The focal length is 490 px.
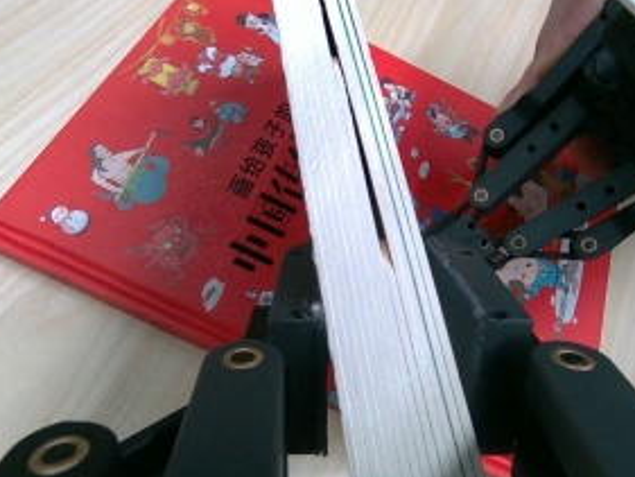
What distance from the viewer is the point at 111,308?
0.608 ft

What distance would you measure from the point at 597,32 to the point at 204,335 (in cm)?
17.0

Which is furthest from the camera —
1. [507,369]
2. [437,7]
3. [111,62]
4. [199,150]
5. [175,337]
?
[437,7]

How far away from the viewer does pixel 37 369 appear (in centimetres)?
17.1

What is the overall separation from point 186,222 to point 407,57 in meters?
0.160

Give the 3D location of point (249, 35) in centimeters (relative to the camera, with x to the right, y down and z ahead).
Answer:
(-3.3, -9.9, 24.1)

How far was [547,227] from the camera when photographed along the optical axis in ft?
0.537

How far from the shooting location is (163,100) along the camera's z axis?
0.215m

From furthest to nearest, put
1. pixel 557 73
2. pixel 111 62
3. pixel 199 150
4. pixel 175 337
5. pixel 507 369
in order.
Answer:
pixel 111 62, pixel 199 150, pixel 175 337, pixel 557 73, pixel 507 369

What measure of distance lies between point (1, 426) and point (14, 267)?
56 millimetres

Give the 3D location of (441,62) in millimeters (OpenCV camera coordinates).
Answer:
(71, -100, 278)

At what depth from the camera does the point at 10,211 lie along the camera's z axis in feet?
0.595

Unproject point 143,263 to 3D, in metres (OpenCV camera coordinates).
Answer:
(-0.065, 0.009, 0.185)

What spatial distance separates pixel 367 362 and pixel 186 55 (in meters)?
0.198

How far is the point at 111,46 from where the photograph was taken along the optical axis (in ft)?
0.767

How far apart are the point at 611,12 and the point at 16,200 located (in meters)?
0.216

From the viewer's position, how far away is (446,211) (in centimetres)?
22.4

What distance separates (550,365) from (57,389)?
0.163m

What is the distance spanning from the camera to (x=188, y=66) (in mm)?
225

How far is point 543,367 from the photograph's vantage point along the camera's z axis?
0.069 meters

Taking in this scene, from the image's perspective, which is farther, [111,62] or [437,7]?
[437,7]

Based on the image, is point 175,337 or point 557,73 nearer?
point 557,73
